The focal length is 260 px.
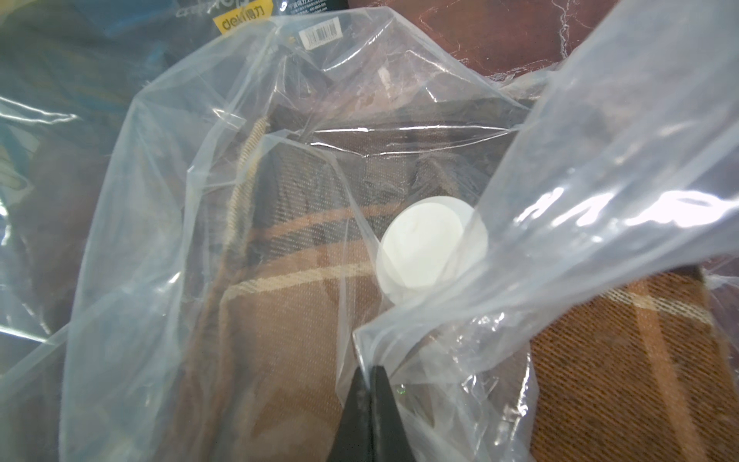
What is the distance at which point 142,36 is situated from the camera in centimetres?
21.0

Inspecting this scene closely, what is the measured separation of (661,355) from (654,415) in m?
0.023

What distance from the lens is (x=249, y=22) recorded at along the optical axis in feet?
0.747

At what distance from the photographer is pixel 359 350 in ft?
0.326

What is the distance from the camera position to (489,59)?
0.859 feet

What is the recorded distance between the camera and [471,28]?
0.282m

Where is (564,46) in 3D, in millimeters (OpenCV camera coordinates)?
(193, -169, 253)

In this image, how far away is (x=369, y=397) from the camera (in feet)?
0.253

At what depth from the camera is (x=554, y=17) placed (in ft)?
0.879

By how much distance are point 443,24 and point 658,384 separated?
0.335m

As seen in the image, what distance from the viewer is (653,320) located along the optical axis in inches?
4.52

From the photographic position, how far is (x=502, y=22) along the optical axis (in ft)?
0.912

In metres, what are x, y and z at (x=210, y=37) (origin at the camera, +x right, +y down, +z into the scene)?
(-0.139, -0.158, 0.227)

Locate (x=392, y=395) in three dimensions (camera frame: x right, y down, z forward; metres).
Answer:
(0.007, 0.047, 0.077)
